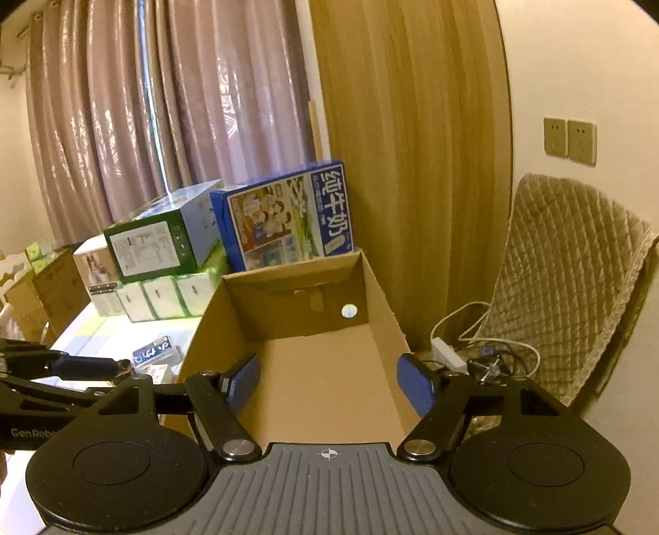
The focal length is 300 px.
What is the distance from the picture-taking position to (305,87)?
126.3cm

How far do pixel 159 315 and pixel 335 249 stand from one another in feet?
1.40

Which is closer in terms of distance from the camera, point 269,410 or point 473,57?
point 269,410

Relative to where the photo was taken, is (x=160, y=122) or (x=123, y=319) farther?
(x=160, y=122)

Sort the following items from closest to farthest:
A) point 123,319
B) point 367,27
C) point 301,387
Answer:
point 301,387 < point 367,27 < point 123,319

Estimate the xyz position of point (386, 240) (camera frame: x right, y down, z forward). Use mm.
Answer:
(152, -117, 797)

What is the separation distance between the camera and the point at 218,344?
1.250 feet

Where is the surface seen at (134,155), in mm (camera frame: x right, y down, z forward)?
(-1051, -703, 1321)

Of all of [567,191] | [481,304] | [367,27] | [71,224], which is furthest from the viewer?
[71,224]

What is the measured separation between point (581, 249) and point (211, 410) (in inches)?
25.93

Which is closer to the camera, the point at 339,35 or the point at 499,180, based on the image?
the point at 339,35

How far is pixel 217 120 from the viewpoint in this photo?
1.31 meters

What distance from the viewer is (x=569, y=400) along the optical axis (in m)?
0.46

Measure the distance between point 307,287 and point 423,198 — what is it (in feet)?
1.51

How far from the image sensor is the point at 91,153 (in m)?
1.26

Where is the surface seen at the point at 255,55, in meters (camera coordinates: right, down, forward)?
(-0.362, -1.140, 1.187)

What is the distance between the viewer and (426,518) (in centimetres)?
3.8

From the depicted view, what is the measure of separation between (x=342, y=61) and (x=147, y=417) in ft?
2.47

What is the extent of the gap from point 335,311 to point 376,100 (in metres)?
0.50

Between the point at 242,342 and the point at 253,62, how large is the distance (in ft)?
4.66

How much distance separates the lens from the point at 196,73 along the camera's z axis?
118.8cm

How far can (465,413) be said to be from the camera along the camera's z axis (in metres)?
0.07

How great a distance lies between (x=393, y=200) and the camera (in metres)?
0.75
